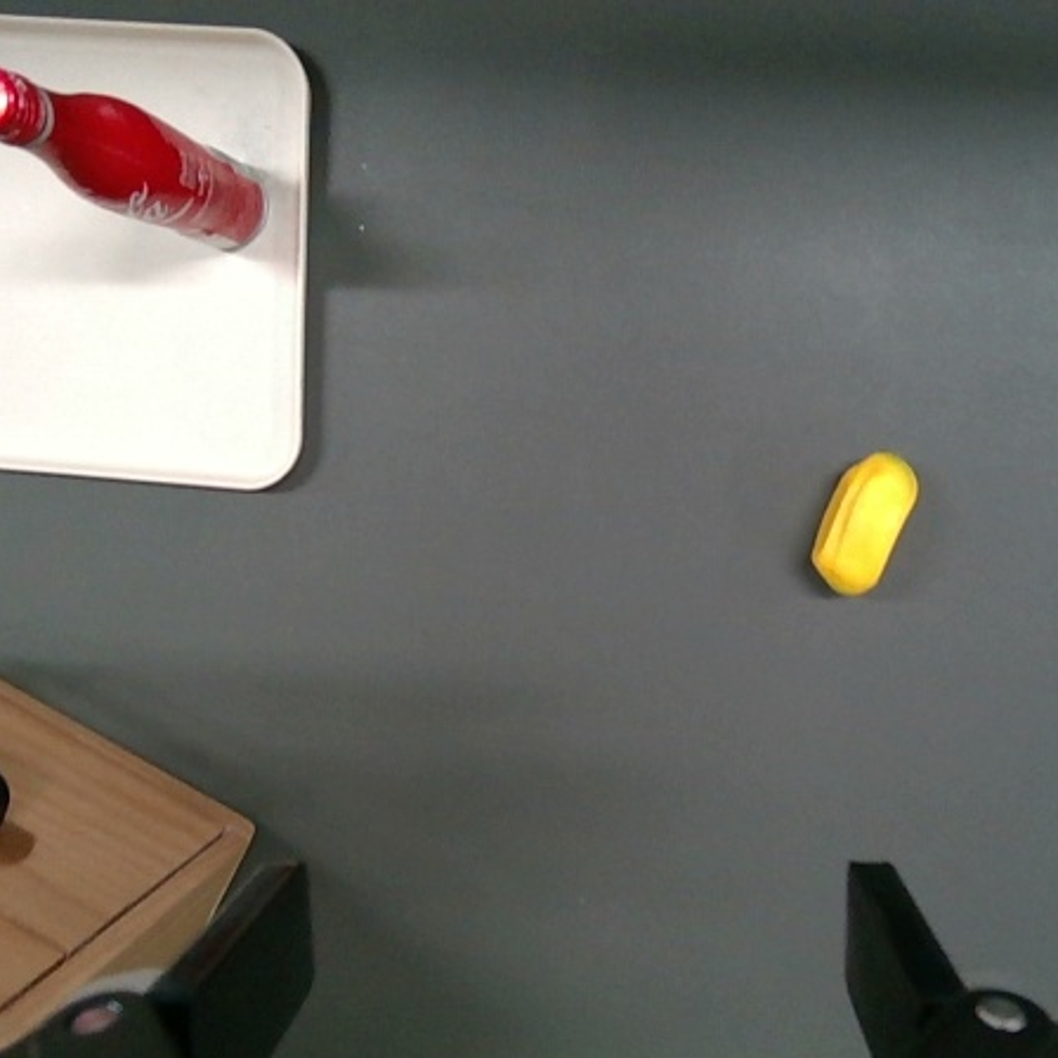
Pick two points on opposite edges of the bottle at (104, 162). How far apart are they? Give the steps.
True size ≈ 4.6 cm
Edge pixels: (87, 196), (132, 107)
Size in the image = √((132 - 87)² + (196 - 107)²) = 100 px
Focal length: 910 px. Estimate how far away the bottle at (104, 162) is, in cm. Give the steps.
Depth = focal length × true size / size in the image = 910 × 4.6 / 100 = 41.9 cm
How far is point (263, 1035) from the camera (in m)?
0.125
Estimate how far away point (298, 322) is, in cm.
54.9
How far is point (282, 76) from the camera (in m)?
0.529
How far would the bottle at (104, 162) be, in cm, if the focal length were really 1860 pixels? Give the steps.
Depth = focal length × true size / size in the image = 1860 × 4.6 / 100 = 85.6 cm
